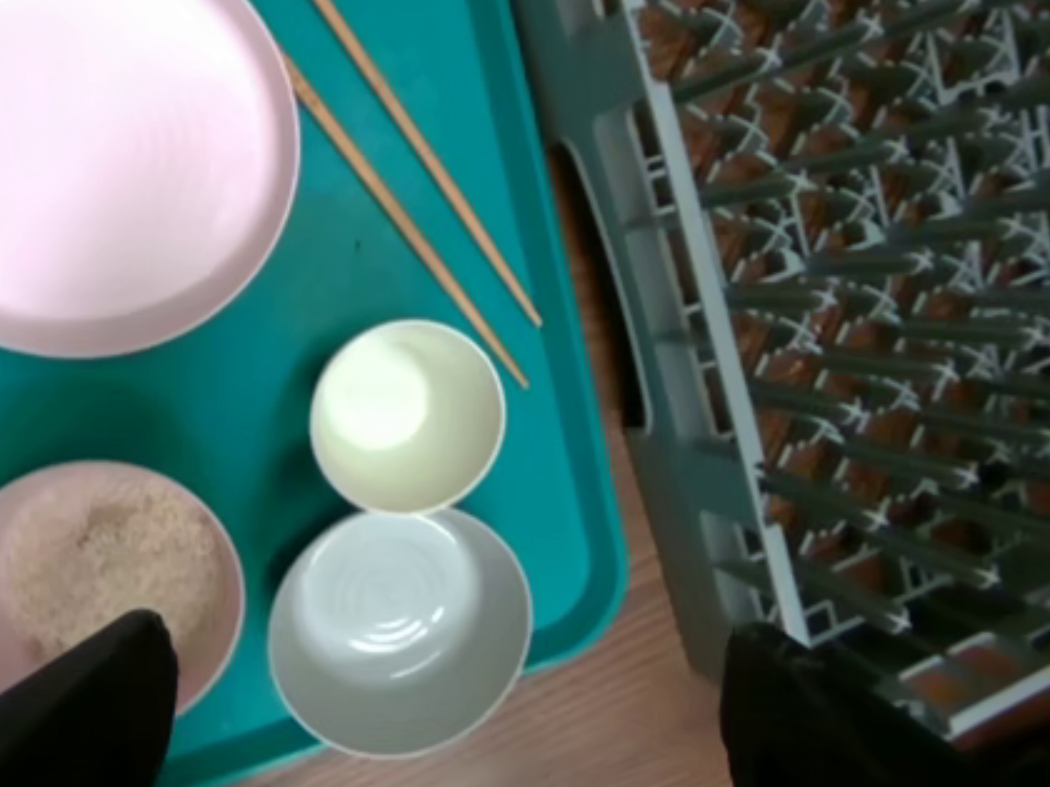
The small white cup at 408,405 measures 75 millimetres across.
